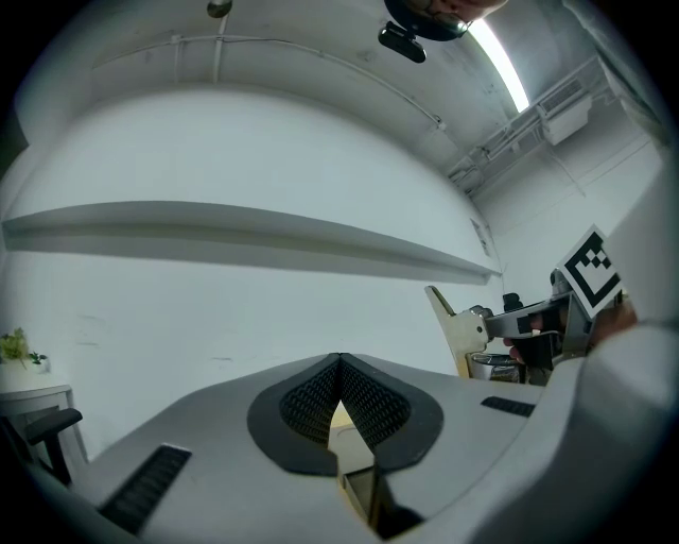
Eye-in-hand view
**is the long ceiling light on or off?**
on

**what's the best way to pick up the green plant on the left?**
gently from its base, not the leaves

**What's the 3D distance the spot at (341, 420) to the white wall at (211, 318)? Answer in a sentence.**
The actual distance between the spot at (341, 420) and the white wall at (211, 318) is close to 59.3 centimeters.

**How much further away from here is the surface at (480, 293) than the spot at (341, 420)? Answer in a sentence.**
The surface at (480, 293) sits deeper in the scene than the spot at (341, 420), by 102.5 centimeters.

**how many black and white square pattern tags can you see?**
just one

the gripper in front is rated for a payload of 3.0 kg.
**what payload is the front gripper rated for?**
it's rated for 3.0 kg.

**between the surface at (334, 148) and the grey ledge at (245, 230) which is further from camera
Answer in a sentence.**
Given the surface at (334, 148) and the grey ledge at (245, 230), the farther one from the lens is the surface at (334, 148).

